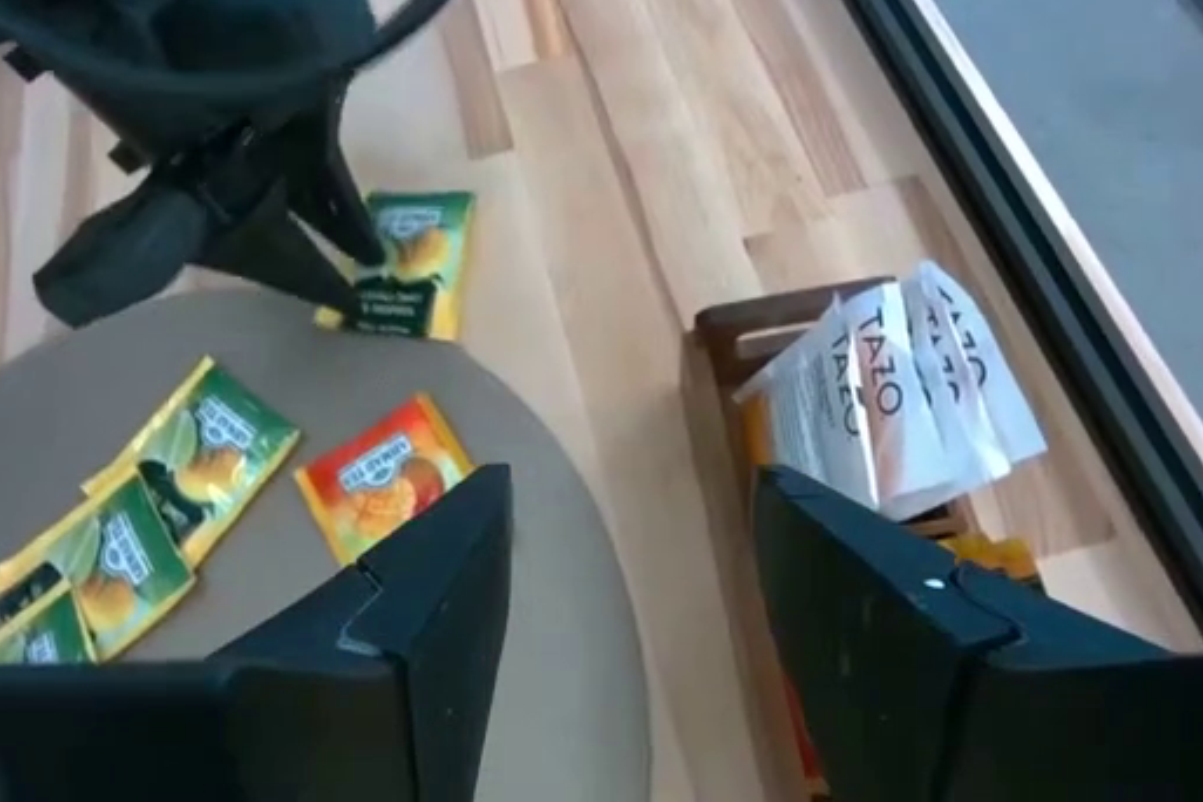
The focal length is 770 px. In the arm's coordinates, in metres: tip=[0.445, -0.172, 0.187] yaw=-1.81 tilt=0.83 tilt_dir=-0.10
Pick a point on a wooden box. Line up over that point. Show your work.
Wooden box: pixel (763, 350)
Going straight down, the gripper lands at: (681, 655)
Error right in the image: about 0.035 m
Error up in the image: about 0.094 m
Image right, in the arm's axes = (cos(yaw), sin(yaw)) = (cos(-1.81), sin(-1.81)) = (-0.237, -0.972)
Image up, in the arm's axes = (-sin(yaw), cos(yaw)) = (0.972, -0.237)
Move = error right * image right + error up * image up = 0.035 * (-0.237, -0.972) + 0.094 * (0.972, -0.237) = (0.083, -0.056) m
Target = tip + move = (0.445, -0.172) + (0.083, -0.056) = (0.528, -0.228) m
Distance to move = sqrt(0.083^2 + (-0.056)^2) = 0.100 m
Already lined up (within 0.02 m)? 0.100 >= 0.02, so no
